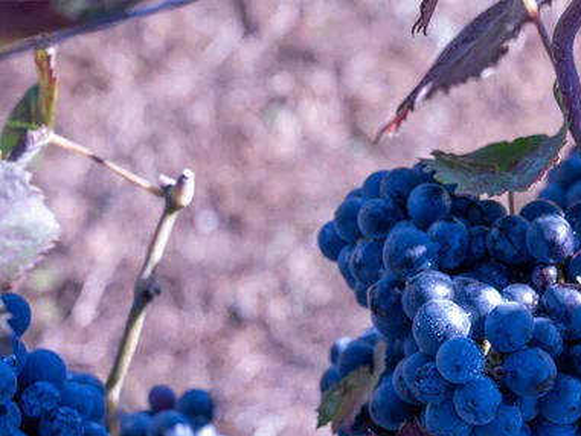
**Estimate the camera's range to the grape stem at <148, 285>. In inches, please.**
19.0 inches from the camera.

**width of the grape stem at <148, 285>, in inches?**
Maybe 0.3 inches.

